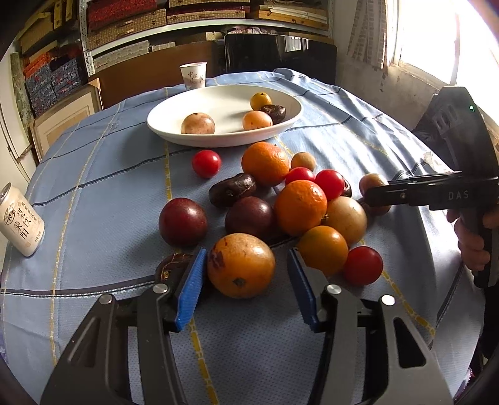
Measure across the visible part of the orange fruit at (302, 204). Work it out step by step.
Actual span ≈ 4.2 cm
Edges: (276, 219), (323, 193)
Apparent span = √((323 − 276)² + (219 − 193)²) = 54 px
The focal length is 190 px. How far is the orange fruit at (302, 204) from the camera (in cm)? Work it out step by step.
Depth = focal length × actual span / apparent span = 190 × 4.2 / 54 = 14.8 cm
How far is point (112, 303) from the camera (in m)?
0.06
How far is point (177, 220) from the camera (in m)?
0.14
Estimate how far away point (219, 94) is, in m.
0.37
